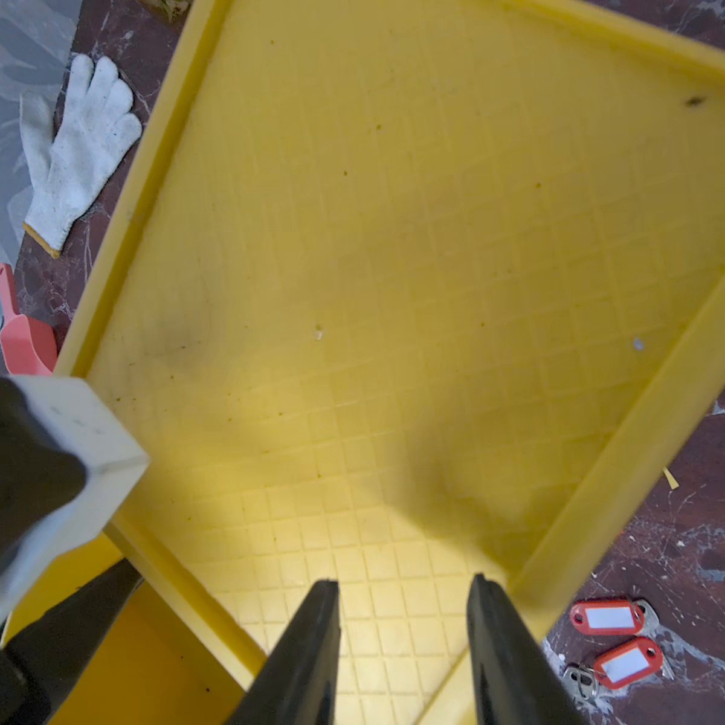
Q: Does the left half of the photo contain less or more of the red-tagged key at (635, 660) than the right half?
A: less
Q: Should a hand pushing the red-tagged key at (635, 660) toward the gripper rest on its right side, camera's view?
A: yes
